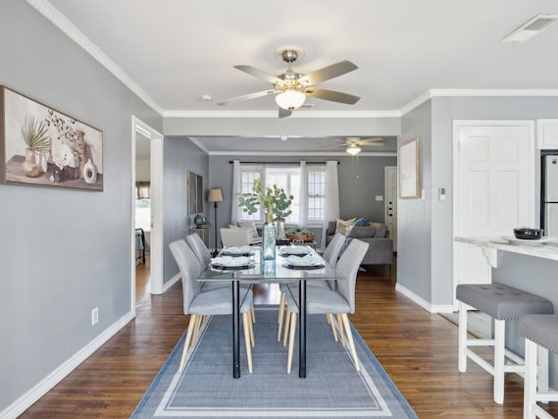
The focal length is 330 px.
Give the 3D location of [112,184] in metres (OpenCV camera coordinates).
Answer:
(-1.51, -0.22, 2.92)

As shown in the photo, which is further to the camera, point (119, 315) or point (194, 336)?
point (119, 315)

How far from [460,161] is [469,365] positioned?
6.99 feet

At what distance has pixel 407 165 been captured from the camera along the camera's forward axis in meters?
4.26

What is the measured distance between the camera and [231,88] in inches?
136

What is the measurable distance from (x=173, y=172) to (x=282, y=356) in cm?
321

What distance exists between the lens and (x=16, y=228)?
69.1 inches

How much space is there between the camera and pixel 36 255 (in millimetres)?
1906

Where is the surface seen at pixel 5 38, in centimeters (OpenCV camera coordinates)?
(-144, -90, 167)

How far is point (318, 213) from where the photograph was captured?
7.92m

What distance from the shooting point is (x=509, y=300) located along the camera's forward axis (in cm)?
195

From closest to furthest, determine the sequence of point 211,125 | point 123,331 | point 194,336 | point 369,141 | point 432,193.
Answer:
point 194,336 < point 123,331 < point 432,193 < point 211,125 < point 369,141

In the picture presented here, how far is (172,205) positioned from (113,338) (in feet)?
7.17

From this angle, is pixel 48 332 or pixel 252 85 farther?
pixel 252 85

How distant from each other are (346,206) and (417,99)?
4.21 m

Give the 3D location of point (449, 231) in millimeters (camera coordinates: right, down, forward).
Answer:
(1865, 236, 3654)

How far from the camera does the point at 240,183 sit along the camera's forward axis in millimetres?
7777

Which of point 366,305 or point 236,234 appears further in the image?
point 236,234

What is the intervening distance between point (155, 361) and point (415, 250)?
123 inches

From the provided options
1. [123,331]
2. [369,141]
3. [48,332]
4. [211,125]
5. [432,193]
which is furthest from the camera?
[369,141]

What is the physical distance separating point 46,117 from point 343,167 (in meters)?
6.69

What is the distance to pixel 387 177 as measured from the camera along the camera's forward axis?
7.93m

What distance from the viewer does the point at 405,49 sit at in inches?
105
